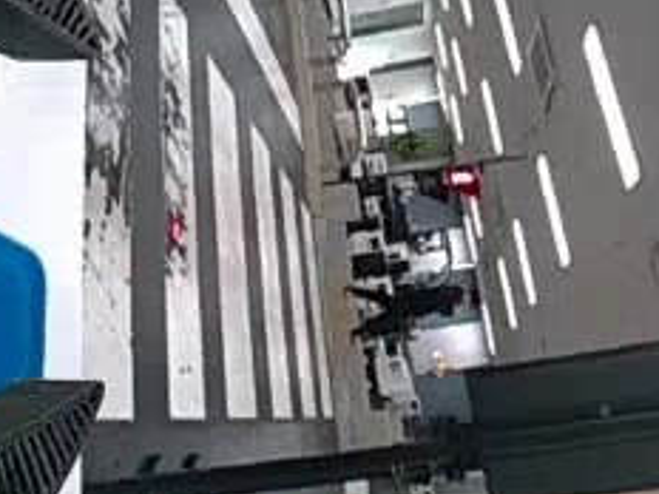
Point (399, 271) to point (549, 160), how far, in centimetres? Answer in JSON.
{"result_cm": 392.1}
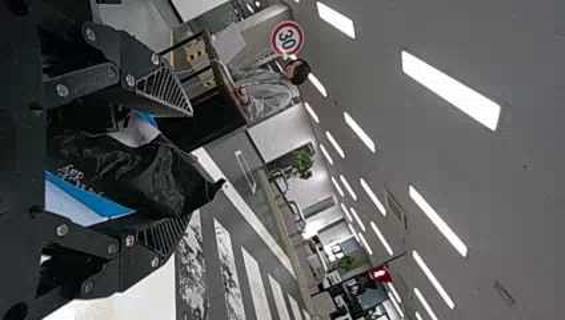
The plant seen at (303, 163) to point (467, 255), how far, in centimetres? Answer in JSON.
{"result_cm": 566.9}
